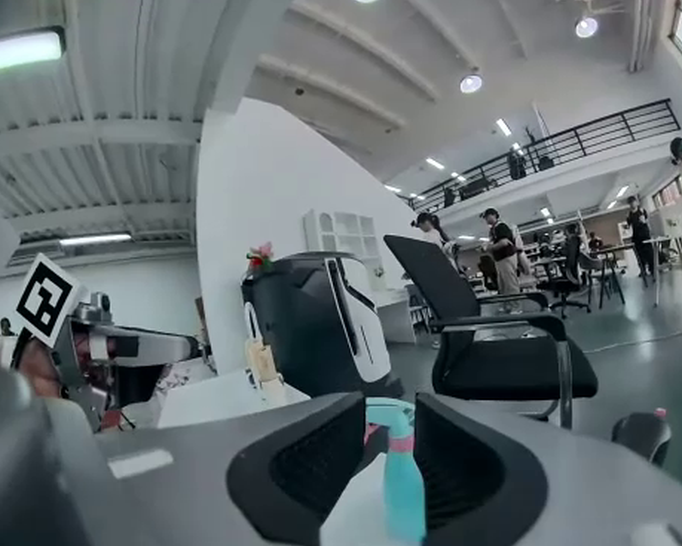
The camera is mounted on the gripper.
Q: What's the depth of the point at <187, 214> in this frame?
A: The camera sees the point at <187, 214> at a depth of 3.20 meters.
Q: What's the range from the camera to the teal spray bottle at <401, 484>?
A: The camera sees the teal spray bottle at <401, 484> at a depth of 0.18 meters.
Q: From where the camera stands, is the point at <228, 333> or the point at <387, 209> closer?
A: In the comparison between the point at <228, 333> and the point at <387, 209>, the closer to the camera is the point at <228, 333>.
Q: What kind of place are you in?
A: You are in a large, open indoor workspace with an upper level behind a black railing.
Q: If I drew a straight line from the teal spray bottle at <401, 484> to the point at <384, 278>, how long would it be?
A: The direct distance between the teal spray bottle at <401, 484> and the point at <384, 278> works out to 2.89 meters.
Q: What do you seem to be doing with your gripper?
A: Grasping a teal bottle
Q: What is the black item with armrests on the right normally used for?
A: It is a chair, normally used for sitting on.
